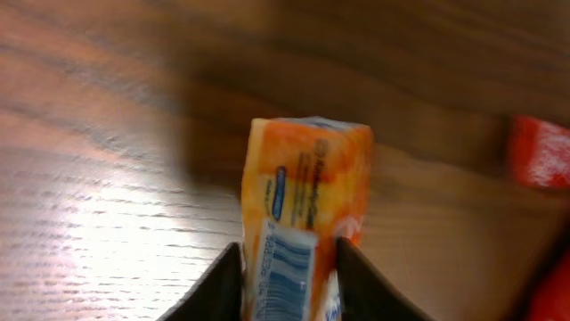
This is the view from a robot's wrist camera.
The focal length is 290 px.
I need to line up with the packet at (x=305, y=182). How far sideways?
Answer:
right 7 mm
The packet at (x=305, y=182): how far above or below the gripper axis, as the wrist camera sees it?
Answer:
up 33 mm
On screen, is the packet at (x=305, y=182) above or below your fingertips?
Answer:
above
